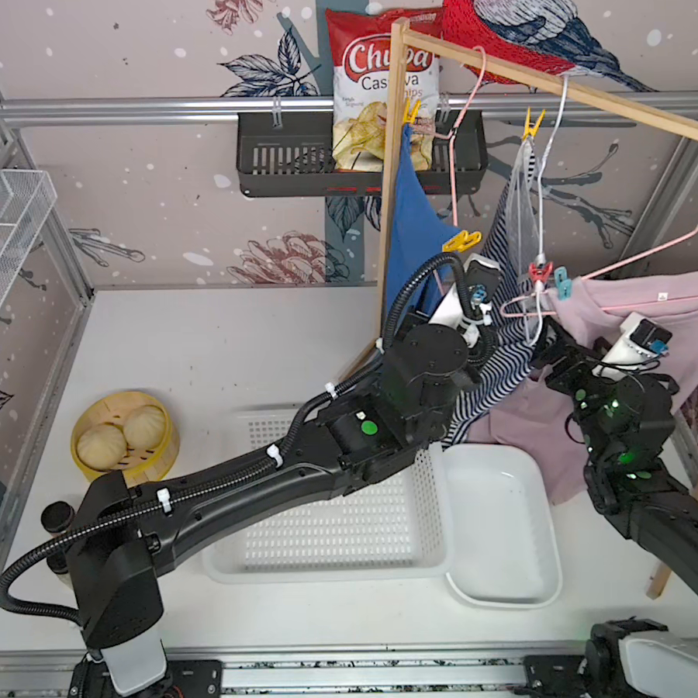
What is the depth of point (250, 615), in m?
0.843
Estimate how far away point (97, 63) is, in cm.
90.8
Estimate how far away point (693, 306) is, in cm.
70.6
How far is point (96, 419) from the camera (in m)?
0.988
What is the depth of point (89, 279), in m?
1.263
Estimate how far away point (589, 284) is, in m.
0.667
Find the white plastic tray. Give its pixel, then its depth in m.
(497, 542), 0.879 m
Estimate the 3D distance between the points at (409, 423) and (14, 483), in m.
0.820
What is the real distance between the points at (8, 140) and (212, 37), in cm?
39.6
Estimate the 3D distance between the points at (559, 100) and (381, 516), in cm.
64.0
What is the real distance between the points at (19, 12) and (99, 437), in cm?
66.5
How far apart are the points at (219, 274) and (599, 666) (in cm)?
96.8
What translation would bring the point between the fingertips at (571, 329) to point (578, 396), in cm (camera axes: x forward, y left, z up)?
-9.0, 3.1, -8.7
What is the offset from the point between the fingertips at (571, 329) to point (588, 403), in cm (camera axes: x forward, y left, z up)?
-10.3, 2.5, -9.4
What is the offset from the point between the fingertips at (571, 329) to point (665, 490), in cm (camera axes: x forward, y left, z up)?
-20.0, -1.3, -17.6
